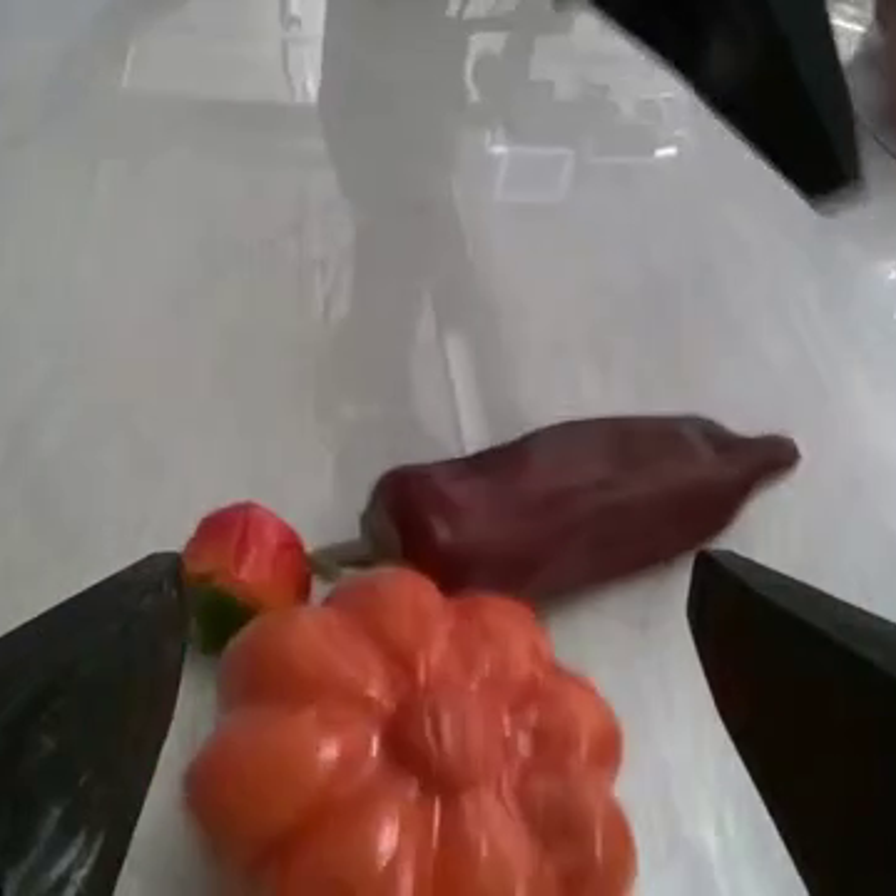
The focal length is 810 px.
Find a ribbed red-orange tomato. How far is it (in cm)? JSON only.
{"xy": [409, 762], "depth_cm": 12.9}
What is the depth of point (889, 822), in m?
0.07
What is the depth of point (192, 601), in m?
0.19
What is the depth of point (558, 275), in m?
0.31
